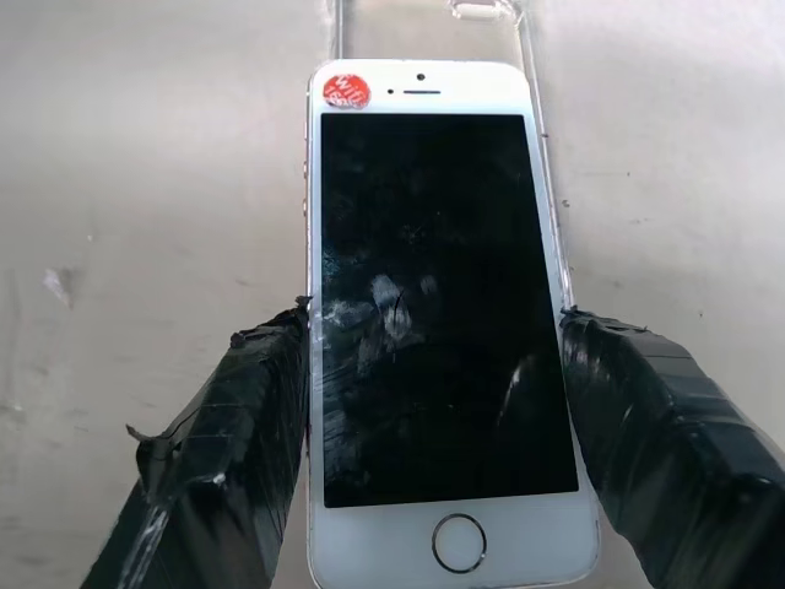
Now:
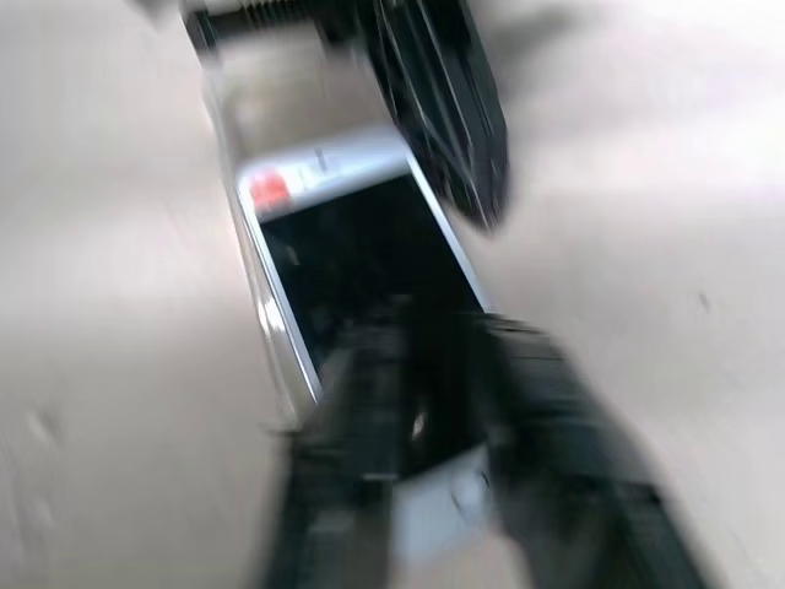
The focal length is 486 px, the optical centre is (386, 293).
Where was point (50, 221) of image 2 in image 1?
[115, 43]
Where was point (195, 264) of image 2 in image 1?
[266, 128]
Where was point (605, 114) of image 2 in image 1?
[761, 91]
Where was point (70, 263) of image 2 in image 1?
[125, 91]
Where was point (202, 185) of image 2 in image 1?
[295, 49]
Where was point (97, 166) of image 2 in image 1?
[183, 0]
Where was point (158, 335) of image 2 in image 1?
[204, 193]
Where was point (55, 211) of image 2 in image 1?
[124, 34]
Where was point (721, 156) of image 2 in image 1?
out of view
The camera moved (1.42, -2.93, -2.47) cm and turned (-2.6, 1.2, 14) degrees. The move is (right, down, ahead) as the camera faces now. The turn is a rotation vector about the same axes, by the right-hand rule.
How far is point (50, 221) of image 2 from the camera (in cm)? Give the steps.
Same point in image 1: (115, 43)
Lens distortion: small
With the camera's turn undone = (115, 43) rotated by (2.6, -1.2, -14) degrees = (38, 89)
Shift in y = 89 − 221 = -132 px
Pixels from centre = 89 − 293 = -204 px
Depth = (focal length × move down − pixels from centre × move ahead) ÷ shift = (486 × (-2.93) − (-204) × (-2.47)) ÷ (-132) = (-1423.98 − 503.88) ÷ (-132) = -1927.86 ÷ (-132) = 14.6 cm
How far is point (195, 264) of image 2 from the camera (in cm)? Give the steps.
Same point in image 1: (266, 128)
Lens distortion: small
With the camera's turn undone = (266, 128) rotated by (2.6, -1.2, -14) degrees = (213, 138)
Shift in y = 138 − 264 = -126 px
Pixels from centre = 138 − 293 = -155 px
Depth = (focal length × move down − pixels from centre × move ahead) ÷ shift = (486 × (-2.93) − (-155) × (-2.47)) ÷ (-126) = (-1423.98 − 382.85) ÷ (-126) = -1806.83 ÷ (-126) = 14.3 cm
